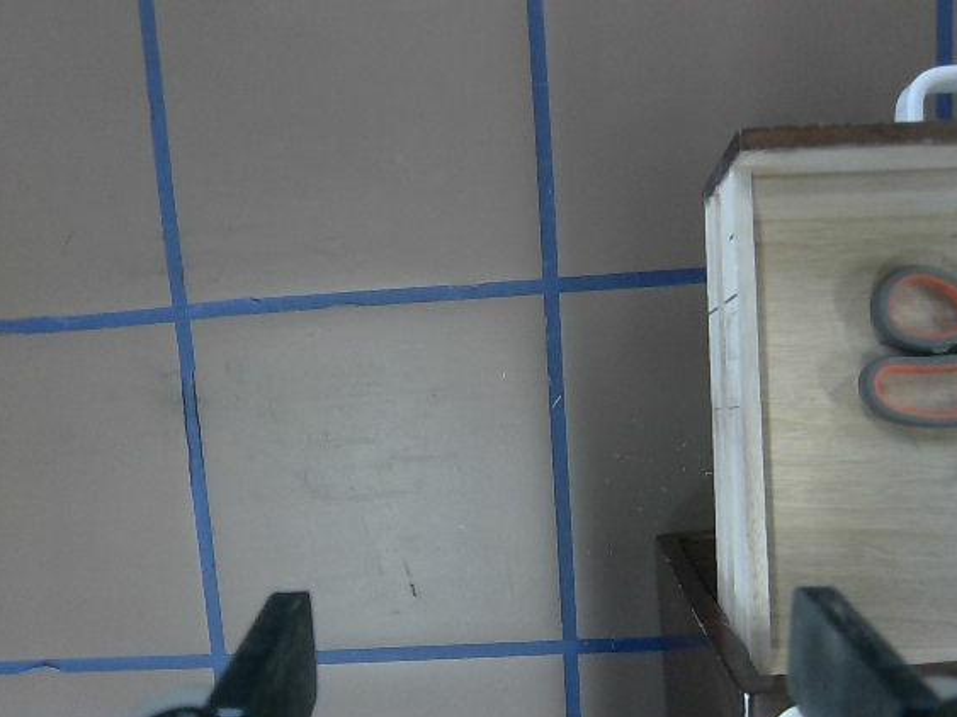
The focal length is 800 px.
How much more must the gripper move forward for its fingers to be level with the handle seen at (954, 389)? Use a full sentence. Measured along the approach axis, the fingertips are short of the handle seen at (954, 389) by 23.1cm.
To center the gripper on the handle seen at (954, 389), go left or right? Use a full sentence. To reach the handle seen at (954, 389), the hand has to go right.
